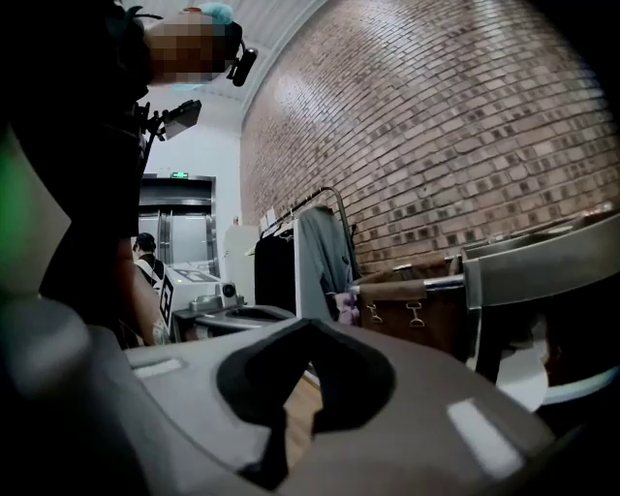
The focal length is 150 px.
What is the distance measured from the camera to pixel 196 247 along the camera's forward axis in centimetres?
231.9

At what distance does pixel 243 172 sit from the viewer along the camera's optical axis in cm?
269.6

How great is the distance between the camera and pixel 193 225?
7.707 ft

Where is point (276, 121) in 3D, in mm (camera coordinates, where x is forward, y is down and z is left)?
(1601, -1712, 479)

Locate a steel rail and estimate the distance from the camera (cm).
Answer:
(446, 283), 20.1 cm

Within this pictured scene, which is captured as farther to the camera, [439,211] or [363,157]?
[363,157]

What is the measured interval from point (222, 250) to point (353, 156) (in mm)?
2621

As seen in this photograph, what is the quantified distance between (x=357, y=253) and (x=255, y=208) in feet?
6.116

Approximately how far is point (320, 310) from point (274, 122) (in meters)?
2.349

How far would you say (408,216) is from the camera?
0.624 metres

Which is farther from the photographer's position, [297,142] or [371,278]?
[297,142]

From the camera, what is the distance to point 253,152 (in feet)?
7.438

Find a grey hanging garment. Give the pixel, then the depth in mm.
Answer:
[325,253], 624 mm

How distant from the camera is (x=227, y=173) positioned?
2.764 metres

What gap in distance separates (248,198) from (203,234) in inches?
44.58

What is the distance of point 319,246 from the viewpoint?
60.0cm

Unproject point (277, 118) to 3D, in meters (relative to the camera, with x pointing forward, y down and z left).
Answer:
(1.584, -1.750, 0.466)

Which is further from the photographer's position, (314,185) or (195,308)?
(314,185)

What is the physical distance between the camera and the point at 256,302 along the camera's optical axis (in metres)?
0.828
